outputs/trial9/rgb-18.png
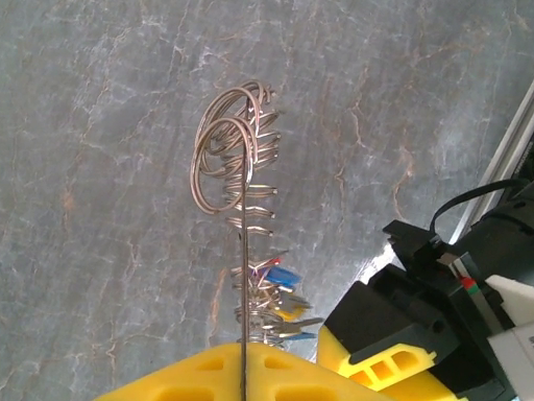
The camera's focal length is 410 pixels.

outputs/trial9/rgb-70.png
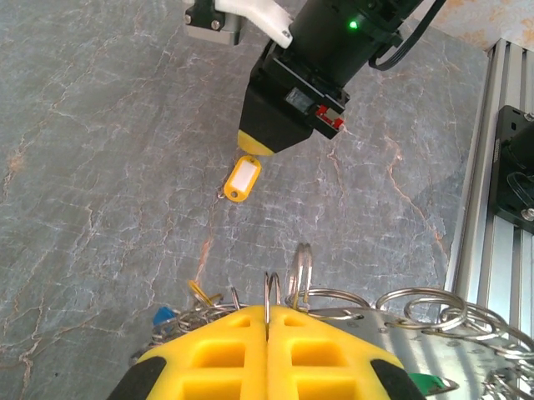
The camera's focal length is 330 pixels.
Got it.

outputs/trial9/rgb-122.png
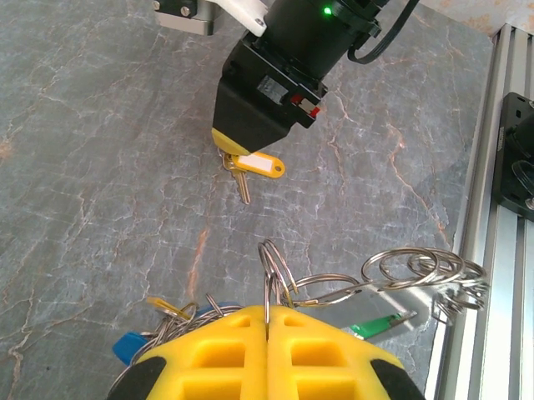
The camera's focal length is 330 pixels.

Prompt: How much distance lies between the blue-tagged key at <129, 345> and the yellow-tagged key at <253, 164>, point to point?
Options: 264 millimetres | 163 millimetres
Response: 163 millimetres

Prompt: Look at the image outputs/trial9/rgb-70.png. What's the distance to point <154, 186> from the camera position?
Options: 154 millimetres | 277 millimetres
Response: 277 millimetres

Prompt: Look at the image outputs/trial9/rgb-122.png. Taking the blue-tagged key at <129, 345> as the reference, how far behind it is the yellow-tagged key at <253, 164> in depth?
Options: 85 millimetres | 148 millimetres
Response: 85 millimetres

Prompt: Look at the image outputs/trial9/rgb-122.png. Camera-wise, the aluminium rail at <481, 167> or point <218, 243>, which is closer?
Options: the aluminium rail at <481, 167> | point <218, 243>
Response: point <218, 243>

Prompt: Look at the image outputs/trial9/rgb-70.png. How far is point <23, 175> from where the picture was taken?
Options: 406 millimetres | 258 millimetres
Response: 258 millimetres

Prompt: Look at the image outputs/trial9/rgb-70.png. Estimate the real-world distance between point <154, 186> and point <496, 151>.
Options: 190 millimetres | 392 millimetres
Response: 392 millimetres

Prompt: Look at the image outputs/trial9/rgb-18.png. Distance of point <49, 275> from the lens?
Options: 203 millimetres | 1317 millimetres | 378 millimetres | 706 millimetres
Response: 378 millimetres

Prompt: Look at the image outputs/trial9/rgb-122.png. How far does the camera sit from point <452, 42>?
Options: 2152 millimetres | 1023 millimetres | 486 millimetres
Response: 486 millimetres

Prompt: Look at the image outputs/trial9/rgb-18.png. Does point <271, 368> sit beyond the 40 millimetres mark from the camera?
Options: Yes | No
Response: Yes

